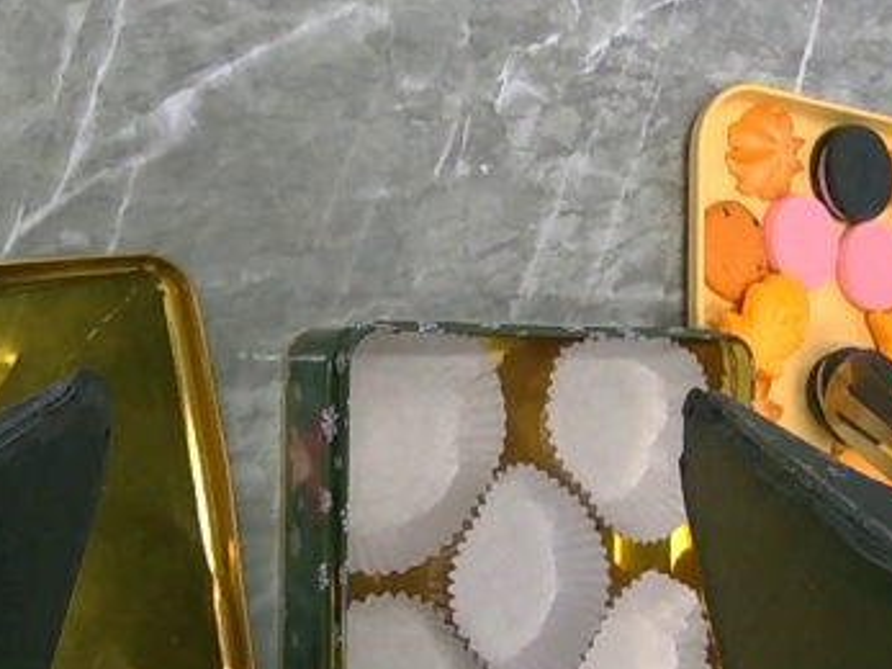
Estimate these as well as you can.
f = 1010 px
Which way, leftward or rightward in the camera's view, must the paper cup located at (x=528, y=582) be slid to knock into the black cookie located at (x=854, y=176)? rightward
After swapping the positions of the paper cup and the black cookie in an editor, which side of the paper cup is the black cookie on, right or left? left
Scanning this photo from bottom to top, which of the paper cup or the black cookie do you reach last? the black cookie
